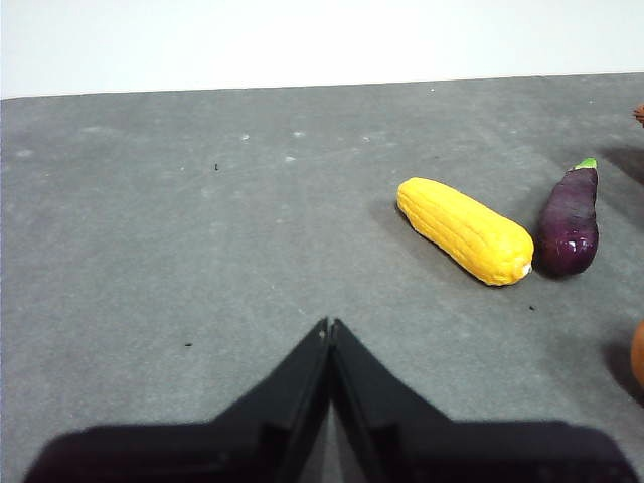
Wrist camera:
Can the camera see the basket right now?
no
Tell me the distance from the viewpoint to pixel x=545, y=167. Report lengths in inches.
approximately 18.6 in
eggplant visible?
yes
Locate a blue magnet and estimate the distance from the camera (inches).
no blue magnet in view
